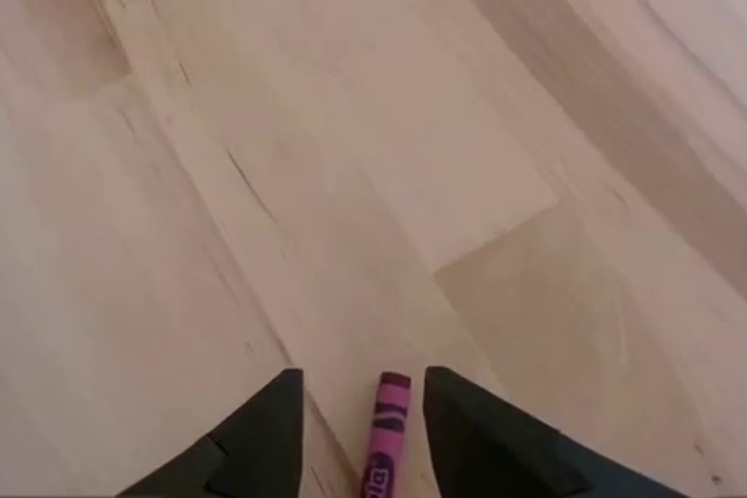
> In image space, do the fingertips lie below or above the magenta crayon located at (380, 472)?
above
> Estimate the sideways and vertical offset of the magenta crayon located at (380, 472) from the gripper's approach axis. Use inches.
right by 0.2 inches / down by 1.1 inches
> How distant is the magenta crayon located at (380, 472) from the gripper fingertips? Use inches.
1.2 inches
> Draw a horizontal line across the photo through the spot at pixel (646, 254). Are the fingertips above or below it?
below
